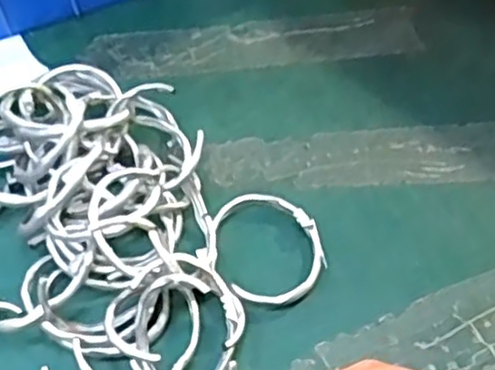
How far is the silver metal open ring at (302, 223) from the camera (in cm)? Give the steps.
Endpoints: (213, 238), (321, 239)
Actual size: about 5.7 cm
Size in pixels = sqrt((321 - 213)^2 + (239 - 238)^2) = 108 px
Focal length: about 680 px
Distance from the camera = focal length * actual size / size in pixels = 680 * 5.7 / 108 = 35.9 cm
